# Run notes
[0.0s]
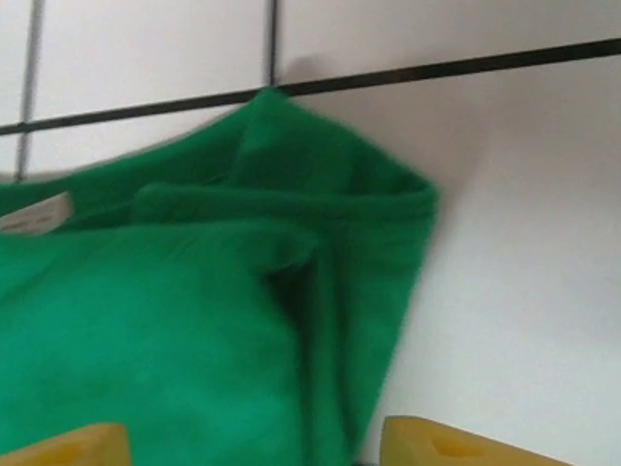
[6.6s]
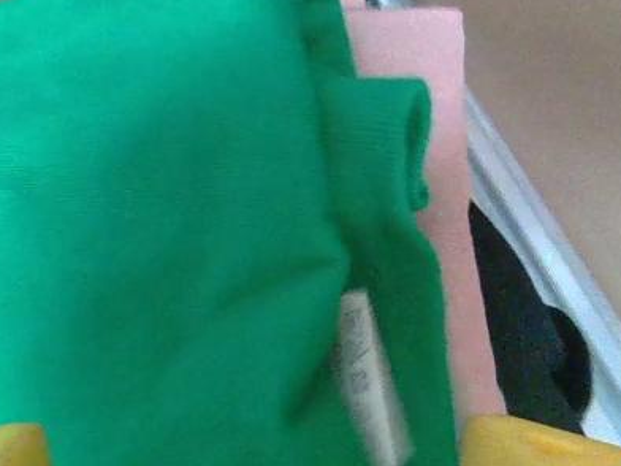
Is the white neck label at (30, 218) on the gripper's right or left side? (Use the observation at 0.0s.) left
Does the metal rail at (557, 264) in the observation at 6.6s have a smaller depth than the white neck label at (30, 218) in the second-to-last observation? no
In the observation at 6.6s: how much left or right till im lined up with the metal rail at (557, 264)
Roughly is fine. 5 inches right
